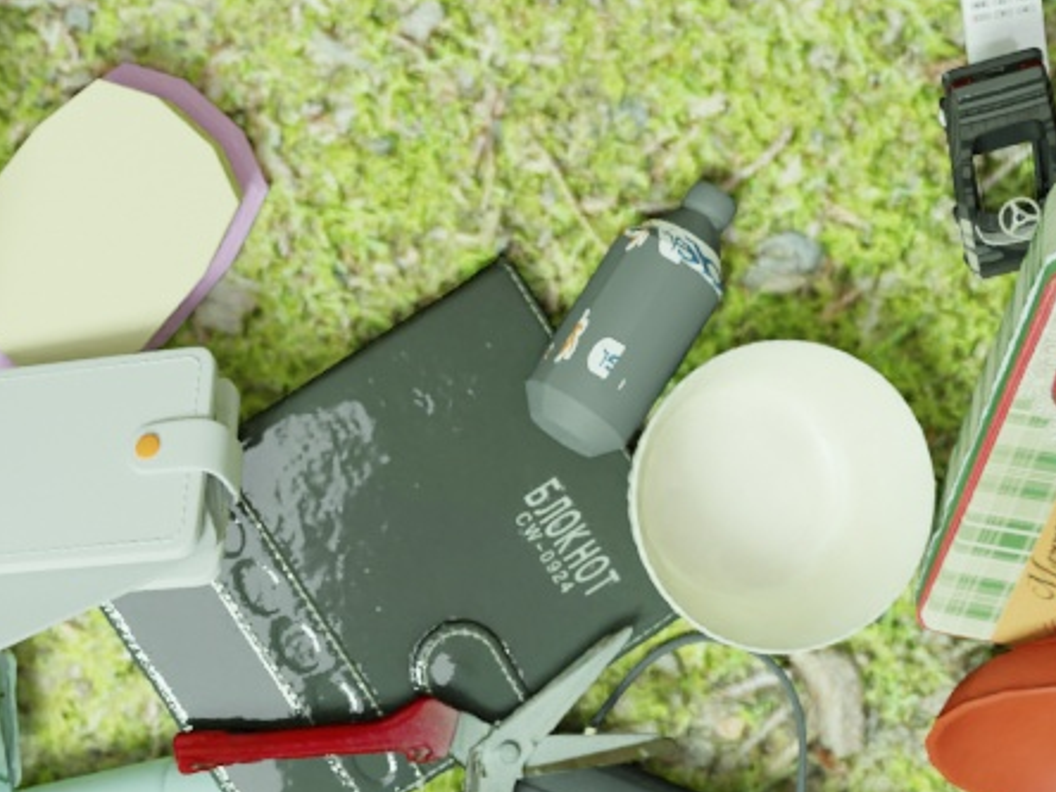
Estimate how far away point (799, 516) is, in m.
0.795
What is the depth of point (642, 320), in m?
0.802
